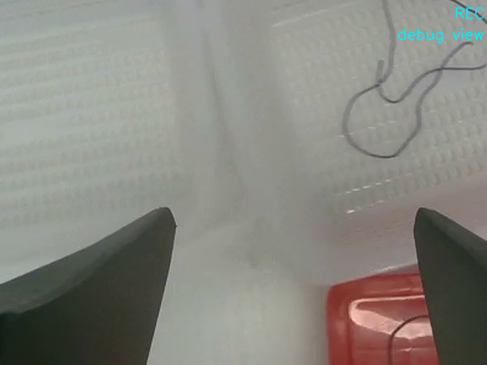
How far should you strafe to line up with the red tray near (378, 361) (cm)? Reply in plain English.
I need to move sideways to line up with the red tray near (378, 361), and the move is 6.7 centimeters right.
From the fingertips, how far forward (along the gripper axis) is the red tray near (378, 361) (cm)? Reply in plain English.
To be level with the red tray near (378, 361), the gripper must still advance 3.8 centimeters.
